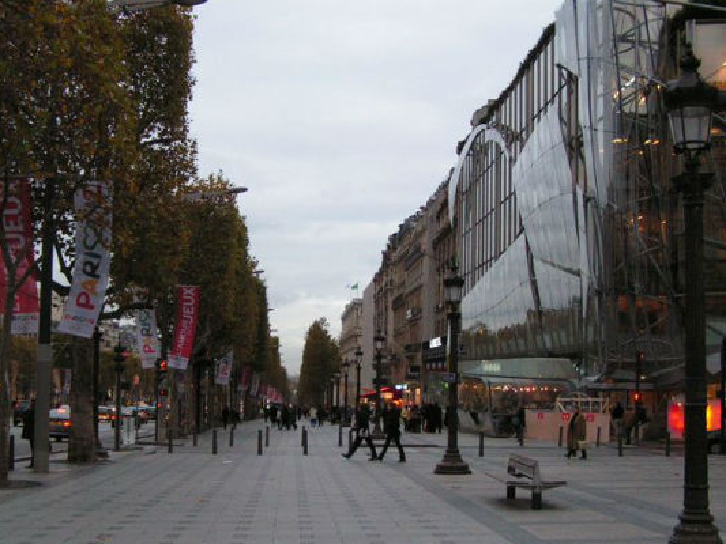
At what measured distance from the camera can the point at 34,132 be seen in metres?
17.8

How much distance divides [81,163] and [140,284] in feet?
25.7

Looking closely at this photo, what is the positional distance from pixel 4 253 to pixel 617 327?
33.3 meters

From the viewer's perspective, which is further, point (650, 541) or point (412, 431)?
point (412, 431)

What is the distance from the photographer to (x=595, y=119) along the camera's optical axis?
46.3m

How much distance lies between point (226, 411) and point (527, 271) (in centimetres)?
2500

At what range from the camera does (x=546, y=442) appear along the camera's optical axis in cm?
4306

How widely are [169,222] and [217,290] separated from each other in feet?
63.4

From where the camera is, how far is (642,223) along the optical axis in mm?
45336

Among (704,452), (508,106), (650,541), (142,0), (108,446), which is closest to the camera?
(704,452)

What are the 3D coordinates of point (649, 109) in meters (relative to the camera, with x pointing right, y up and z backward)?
(12.87, 7.33, -45.28)

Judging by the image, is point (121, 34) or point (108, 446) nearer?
point (121, 34)

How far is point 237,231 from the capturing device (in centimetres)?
4715

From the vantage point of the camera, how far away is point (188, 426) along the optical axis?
52.0m

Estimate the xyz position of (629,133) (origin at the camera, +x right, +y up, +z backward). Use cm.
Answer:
(1206, 625, -4546)

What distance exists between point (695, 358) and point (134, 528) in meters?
7.83

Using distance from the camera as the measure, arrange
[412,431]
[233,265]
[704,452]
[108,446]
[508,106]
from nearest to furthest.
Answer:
[704,452], [108,446], [233,265], [412,431], [508,106]

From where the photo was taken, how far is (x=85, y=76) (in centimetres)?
1785

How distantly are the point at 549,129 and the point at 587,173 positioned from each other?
25.2 ft

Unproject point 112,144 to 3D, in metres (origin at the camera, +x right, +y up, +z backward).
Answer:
(-4.65, 2.36, -18.54)

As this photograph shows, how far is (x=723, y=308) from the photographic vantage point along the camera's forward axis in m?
44.9

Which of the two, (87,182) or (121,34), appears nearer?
(87,182)

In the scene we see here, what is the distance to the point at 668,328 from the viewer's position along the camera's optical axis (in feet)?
146
